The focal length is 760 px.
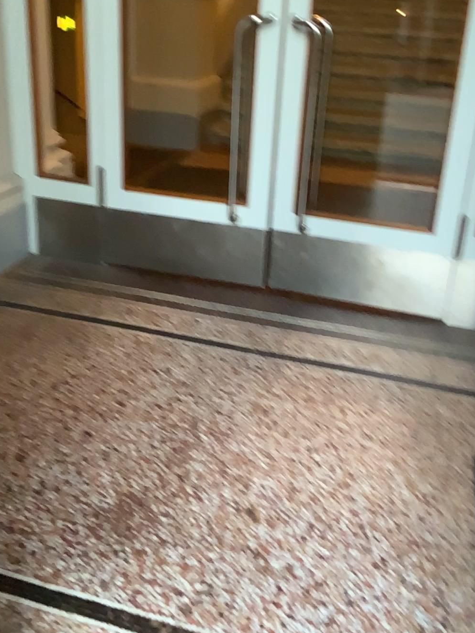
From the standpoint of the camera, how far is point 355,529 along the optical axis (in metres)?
2.22

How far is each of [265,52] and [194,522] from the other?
2.00 metres

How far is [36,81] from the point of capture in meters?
3.61

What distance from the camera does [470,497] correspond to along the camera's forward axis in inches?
92.3

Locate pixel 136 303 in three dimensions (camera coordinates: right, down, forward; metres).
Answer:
(-0.46, -0.06, 3.48)

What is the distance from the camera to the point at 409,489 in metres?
2.39

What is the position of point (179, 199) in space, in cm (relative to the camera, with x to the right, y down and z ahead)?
(-27, -56, 358)

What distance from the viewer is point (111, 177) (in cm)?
367

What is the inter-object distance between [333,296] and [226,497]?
1.50 m

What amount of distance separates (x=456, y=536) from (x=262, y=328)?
1.35 metres

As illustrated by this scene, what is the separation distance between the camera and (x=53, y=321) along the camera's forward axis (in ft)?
10.8

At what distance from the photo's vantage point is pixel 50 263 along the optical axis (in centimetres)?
385

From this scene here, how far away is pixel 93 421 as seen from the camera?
104 inches

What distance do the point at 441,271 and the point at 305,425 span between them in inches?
43.9

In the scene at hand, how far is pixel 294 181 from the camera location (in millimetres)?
3454

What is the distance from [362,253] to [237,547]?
5.59 feet

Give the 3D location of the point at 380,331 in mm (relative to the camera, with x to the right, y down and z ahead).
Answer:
(625, 67, 3342)

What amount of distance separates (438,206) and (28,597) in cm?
224
